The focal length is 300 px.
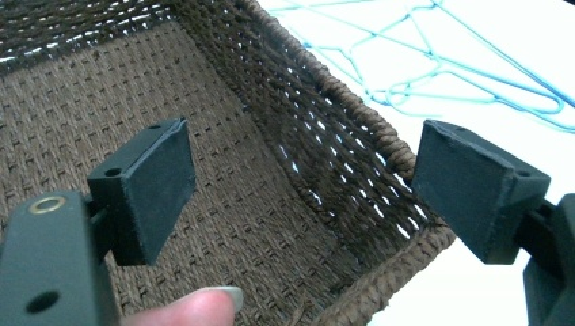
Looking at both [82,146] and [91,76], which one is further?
[91,76]

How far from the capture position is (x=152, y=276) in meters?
0.201

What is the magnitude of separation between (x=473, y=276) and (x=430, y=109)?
0.559 feet

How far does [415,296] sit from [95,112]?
31.6 centimetres

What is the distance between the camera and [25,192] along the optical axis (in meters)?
0.230

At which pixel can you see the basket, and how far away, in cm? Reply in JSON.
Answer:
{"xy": [353, 116], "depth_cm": 14.3}

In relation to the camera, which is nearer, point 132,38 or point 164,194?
point 164,194

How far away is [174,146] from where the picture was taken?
0.294ft

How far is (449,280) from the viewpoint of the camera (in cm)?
21.6

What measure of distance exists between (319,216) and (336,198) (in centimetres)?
3.6

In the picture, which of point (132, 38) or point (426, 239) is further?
point (132, 38)

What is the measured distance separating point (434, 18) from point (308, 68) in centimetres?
35.3

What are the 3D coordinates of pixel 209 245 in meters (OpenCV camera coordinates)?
(-0.057, 0.060, 0.215)

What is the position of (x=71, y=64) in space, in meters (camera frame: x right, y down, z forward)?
(-0.229, -0.104, 0.308)

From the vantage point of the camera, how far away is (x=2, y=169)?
0.786 feet

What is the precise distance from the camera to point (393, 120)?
0.985ft

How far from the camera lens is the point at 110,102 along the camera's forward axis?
285 mm

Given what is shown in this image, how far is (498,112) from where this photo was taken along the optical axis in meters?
0.317

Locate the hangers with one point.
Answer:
(440,67)
